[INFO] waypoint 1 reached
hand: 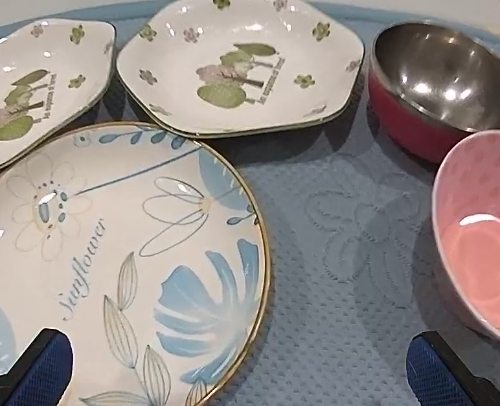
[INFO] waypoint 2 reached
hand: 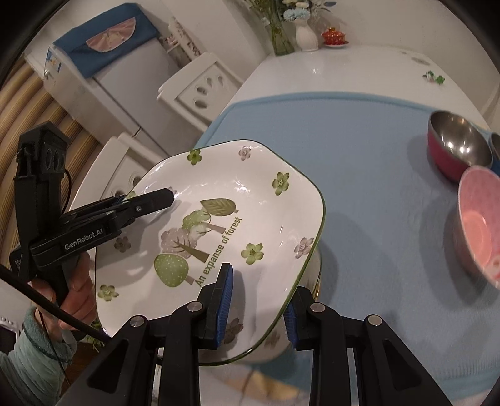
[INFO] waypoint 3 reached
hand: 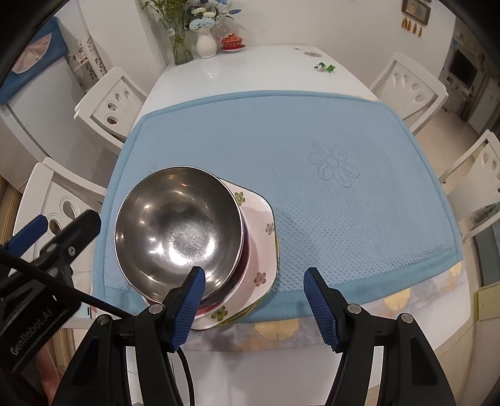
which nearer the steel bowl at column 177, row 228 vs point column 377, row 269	the steel bowl at column 177, row 228
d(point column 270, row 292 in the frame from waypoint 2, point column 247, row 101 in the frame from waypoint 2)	47.9 centimeters
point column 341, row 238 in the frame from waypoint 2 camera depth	20.2 centimeters
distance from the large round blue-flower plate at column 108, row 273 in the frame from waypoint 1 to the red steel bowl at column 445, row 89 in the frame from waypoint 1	27.6 centimeters
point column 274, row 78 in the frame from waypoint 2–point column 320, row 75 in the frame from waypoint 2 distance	15.3 centimeters
